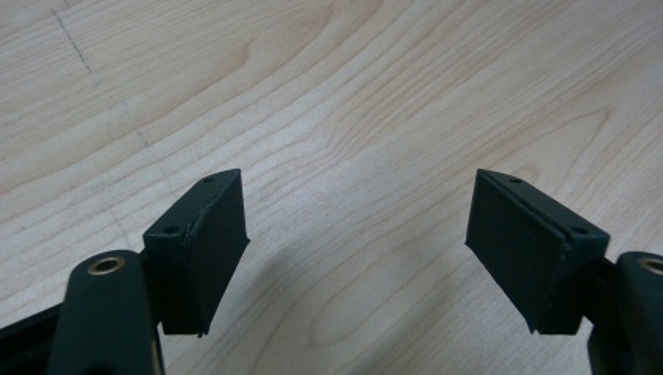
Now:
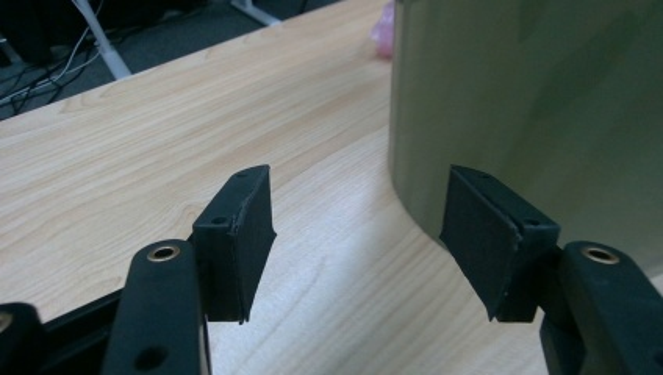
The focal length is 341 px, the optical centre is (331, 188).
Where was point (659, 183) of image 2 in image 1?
out of view
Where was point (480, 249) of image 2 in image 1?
on the gripper
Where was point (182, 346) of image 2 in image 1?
on the gripper
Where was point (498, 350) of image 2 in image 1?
out of view
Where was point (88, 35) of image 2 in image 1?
out of view
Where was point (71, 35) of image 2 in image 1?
out of view
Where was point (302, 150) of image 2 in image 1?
out of view
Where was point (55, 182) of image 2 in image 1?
out of view
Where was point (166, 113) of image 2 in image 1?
out of view
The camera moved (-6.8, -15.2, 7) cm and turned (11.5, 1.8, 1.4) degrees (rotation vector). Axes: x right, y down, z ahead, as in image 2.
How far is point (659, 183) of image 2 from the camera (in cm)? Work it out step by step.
Match in image 1: out of view, so can't triangulate
Estimated depth ~ 9.3 cm
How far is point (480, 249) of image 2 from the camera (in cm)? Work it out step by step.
Match in image 1: it moves with the camera, so can't triangulate
Estimated depth ~ 8.5 cm
